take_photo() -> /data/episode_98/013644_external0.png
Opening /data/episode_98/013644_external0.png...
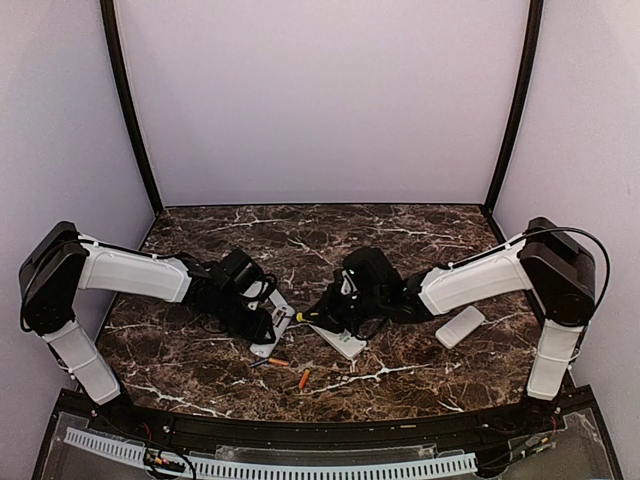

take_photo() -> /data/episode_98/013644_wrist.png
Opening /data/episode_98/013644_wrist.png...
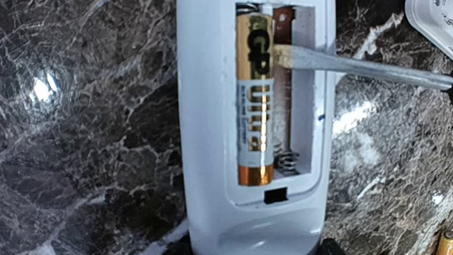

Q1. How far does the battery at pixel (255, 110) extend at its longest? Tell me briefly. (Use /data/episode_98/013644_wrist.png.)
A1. It comes to about 0.042 m.

